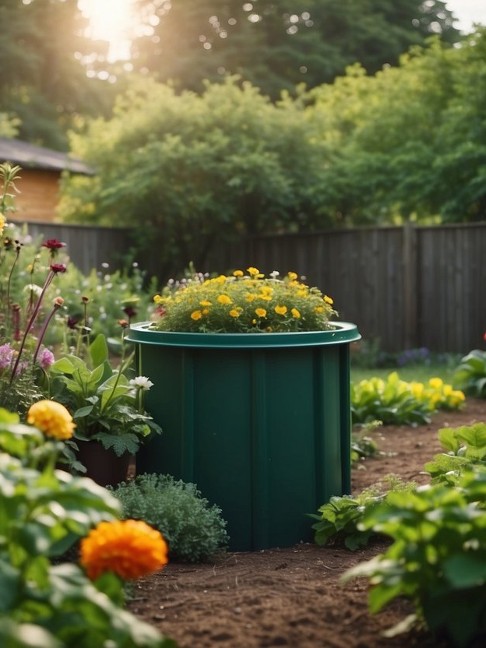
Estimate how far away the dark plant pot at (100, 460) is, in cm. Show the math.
Endpoints: (76, 457), (132, 457)
True span ≈ 23.5 cm
Span in the image = 132 - 76 = 56 px
Focal length ≈ 830 px
Depth = focal length · true span / span in the image = 830 · 23.5 / 56 = 348.3 cm
